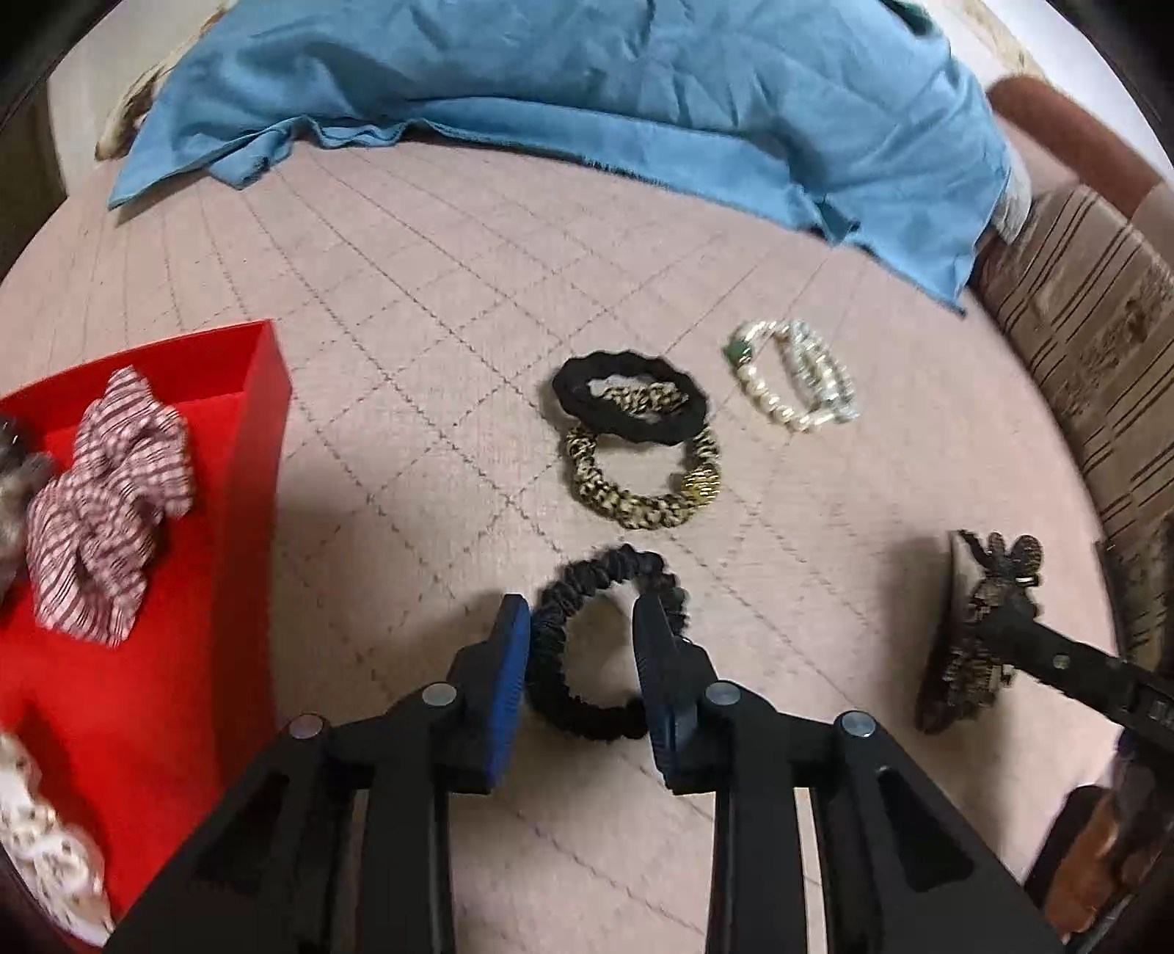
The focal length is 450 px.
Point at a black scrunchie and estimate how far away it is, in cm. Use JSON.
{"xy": [601, 415], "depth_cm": 14.7}
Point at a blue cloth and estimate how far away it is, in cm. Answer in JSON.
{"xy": [862, 153], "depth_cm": 29.9}
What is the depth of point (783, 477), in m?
0.18
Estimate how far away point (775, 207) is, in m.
0.33
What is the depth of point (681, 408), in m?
0.17
